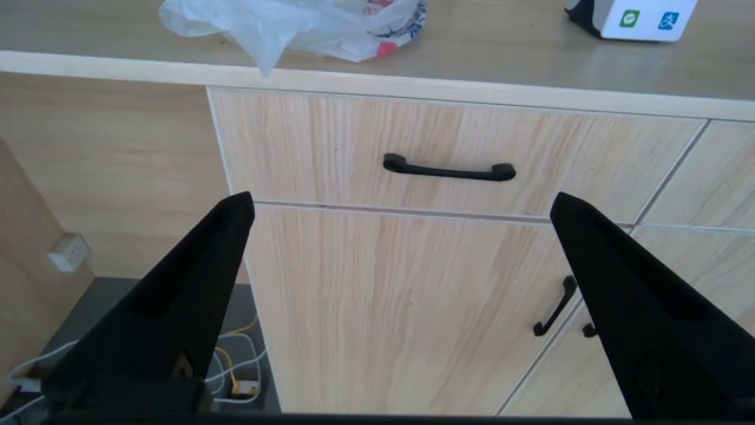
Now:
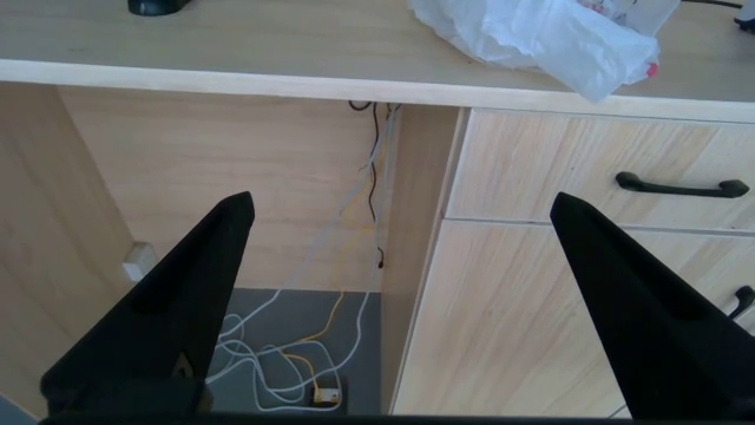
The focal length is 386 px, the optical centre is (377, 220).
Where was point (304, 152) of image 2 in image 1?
[213, 144]
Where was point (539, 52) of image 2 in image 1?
[226, 26]
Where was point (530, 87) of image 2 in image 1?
[247, 64]
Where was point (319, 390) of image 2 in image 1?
[236, 382]
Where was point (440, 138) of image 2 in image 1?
hidden
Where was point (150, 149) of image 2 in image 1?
[62, 139]
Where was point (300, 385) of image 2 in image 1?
[217, 376]
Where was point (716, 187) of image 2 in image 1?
[488, 170]
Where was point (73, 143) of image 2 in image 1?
out of view
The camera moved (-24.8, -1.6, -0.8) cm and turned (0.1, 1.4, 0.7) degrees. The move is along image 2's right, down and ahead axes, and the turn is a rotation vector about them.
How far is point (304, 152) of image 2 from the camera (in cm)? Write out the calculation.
Match in image 1: (213, 144)
Lens distortion: small
With the camera's turn undone = (213, 144) rotated by (-0.1, -1.4, -0.7) degrees = (201, 146)
Disparity in x = 201 - 304 = -103 px
Pixels from centre = 201 - 377 = -176 px
Depth = (focal length * move right - pixels from centre * move ahead) / disparity = (386 * (-24.8) - (-176) * (-0.8)) / (-103) = (-9572.8 - 140.8) / (-103) = -9713.6 / (-103) = 94.3 cm
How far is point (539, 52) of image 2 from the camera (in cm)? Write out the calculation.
Match in image 1: (226, 26)
Lens distortion: small
With the camera's turn undone = (226, 26) rotated by (-0.1, -1.4, -0.7) degrees = (213, 27)
Disparity in x = 213 - 539 = -326 px
Pixels from centre = 213 - 377 = -164 px
Depth = (focal length * move right - pixels from centre * move ahead) / disparity = (386 * (-24.8) - (-164) * (-0.8)) / (-326) = (-9572.8 - 131.2) / (-326) = -9704 / (-326) = 29.8 cm
